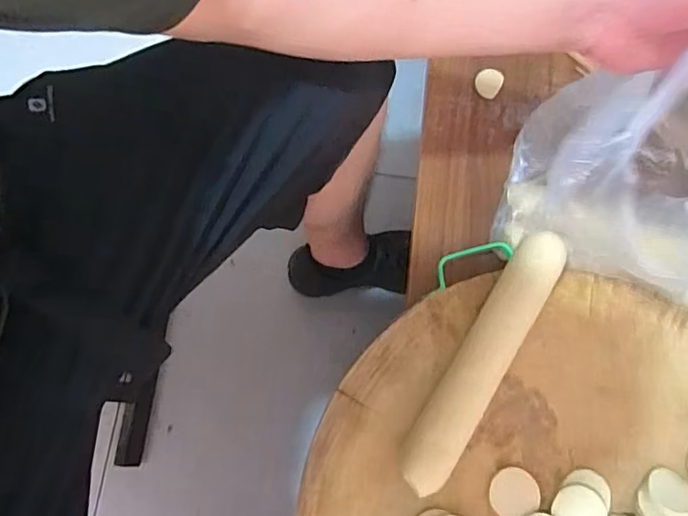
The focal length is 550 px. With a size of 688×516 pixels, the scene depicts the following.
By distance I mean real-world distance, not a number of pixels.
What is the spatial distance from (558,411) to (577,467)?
1.85 inches

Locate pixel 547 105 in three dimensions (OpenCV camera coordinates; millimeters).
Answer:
(205, -154, 554)

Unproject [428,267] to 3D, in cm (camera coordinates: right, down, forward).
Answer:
(9.2, 1.0, 60.9)

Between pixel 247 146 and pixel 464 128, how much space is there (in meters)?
0.311

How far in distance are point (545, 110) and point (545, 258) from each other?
0.169 metres

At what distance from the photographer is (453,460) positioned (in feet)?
1.436

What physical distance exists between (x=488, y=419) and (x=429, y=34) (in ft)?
1.076

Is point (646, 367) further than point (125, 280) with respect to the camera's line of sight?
Yes

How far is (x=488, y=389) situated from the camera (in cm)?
45.6

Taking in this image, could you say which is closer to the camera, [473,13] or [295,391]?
[473,13]

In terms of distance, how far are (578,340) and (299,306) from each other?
1.571ft

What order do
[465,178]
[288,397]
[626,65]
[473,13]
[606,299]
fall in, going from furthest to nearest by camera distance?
[288,397] > [465,178] > [606,299] > [626,65] > [473,13]

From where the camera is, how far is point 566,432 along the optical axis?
488 millimetres

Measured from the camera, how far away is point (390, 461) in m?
0.473

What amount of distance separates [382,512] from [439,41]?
0.367 metres

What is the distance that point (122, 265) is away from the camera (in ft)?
1.335

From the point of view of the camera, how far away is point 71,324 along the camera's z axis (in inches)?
15.65

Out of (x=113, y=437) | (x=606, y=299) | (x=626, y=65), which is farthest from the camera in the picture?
(x=113, y=437)

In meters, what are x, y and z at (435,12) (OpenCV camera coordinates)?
(0.054, -0.143, 0.320)

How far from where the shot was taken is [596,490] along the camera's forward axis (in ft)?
1.498

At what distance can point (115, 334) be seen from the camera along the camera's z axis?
0.406 metres

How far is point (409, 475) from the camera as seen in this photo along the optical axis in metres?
0.441

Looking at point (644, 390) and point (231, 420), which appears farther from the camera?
point (231, 420)
